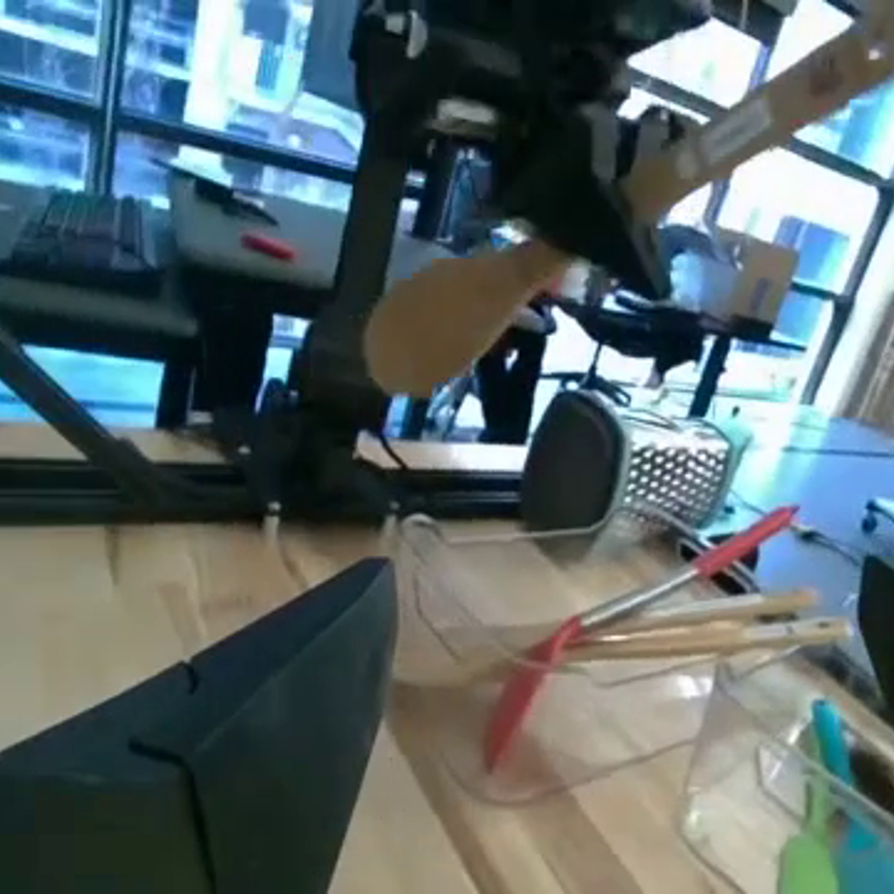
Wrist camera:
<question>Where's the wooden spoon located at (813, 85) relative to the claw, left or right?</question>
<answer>right</answer>
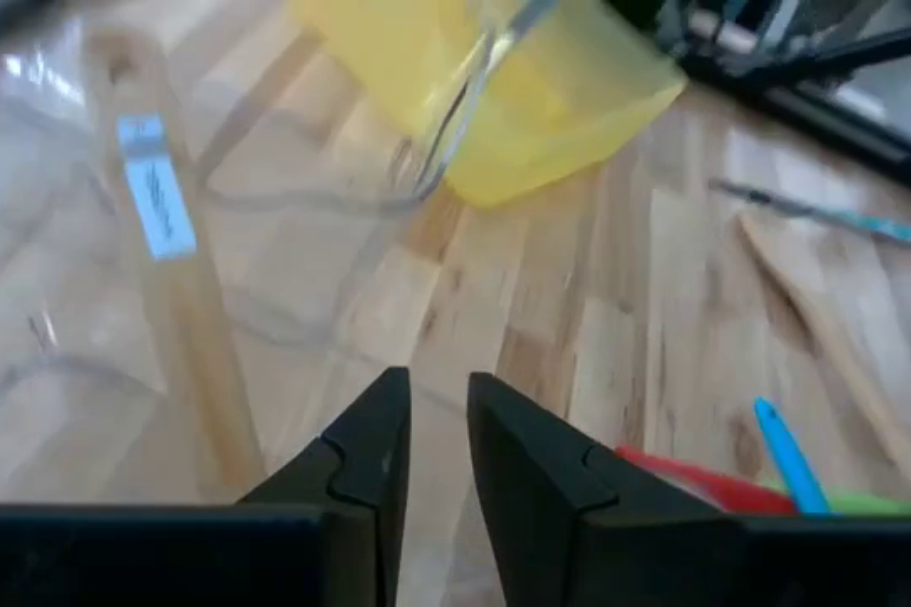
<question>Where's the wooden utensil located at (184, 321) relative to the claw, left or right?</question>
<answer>left</answer>
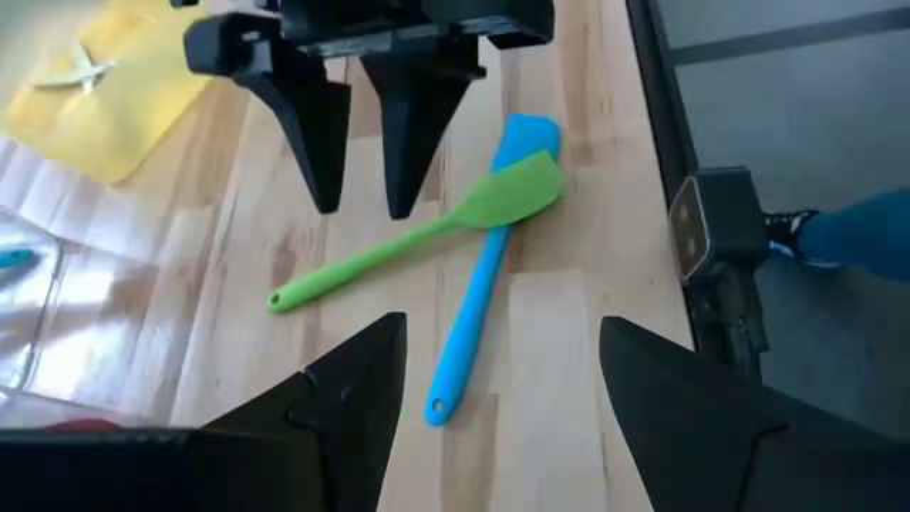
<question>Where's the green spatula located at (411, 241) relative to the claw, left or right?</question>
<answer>left</answer>
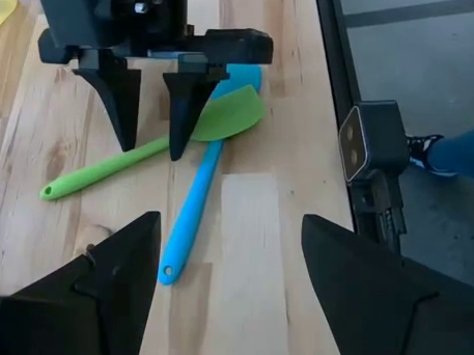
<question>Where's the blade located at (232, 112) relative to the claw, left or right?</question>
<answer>right</answer>
